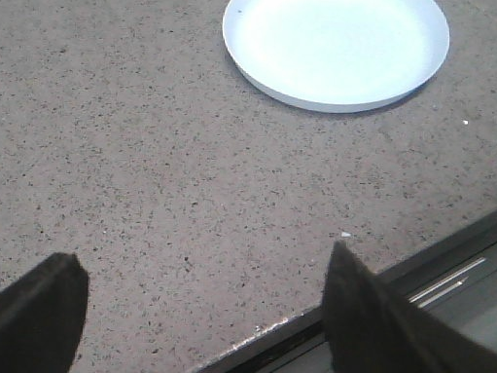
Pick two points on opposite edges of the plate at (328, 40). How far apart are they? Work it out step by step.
Physical size ≈ 17.8 cm
Edge pixels: (225, 40), (448, 40)
Apparent size = 448 - 225 = 223 px
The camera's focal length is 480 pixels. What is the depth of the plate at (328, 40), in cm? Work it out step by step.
Depth = focal length * physical size / apparent size = 480 * 17.8 / 223 = 38.3 cm
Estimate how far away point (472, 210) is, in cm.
31.5
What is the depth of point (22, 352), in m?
0.09
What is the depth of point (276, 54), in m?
0.40
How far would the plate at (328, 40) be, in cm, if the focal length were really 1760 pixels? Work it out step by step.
Depth = focal length * physical size / apparent size = 1760 * 17.8 / 223 = 140.5 cm
